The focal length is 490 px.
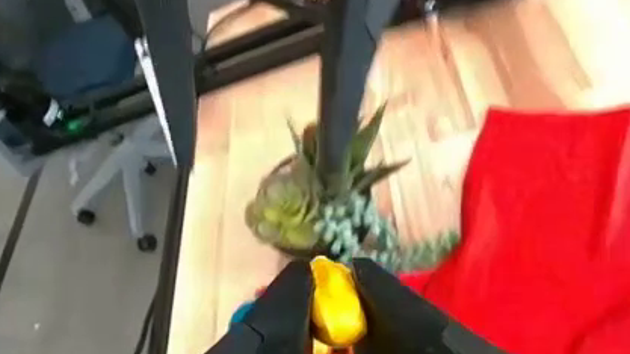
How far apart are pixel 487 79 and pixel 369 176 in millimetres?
190

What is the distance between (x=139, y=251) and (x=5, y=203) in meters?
0.98

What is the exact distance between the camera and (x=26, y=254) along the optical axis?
191.9 centimetres

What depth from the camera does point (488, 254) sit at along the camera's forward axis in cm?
38.0

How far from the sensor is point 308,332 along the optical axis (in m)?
0.08

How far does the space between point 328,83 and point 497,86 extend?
38.2cm

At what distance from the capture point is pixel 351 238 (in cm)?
37.5

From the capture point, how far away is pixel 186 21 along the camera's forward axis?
12.9 cm

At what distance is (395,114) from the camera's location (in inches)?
20.01

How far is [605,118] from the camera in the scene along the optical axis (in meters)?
0.41

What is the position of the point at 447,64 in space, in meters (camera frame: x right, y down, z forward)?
(0.137, -0.116, 0.521)

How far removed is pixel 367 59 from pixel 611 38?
425 mm

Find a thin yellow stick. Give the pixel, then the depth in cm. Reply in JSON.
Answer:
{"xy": [337, 303], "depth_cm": 8.8}

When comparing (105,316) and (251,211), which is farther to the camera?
(105,316)

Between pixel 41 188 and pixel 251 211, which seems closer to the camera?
pixel 251 211

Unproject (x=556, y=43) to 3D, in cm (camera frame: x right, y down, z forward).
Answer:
(23.0, -12.7, 48.3)

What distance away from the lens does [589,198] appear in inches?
15.03

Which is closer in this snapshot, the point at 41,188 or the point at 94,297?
the point at 94,297
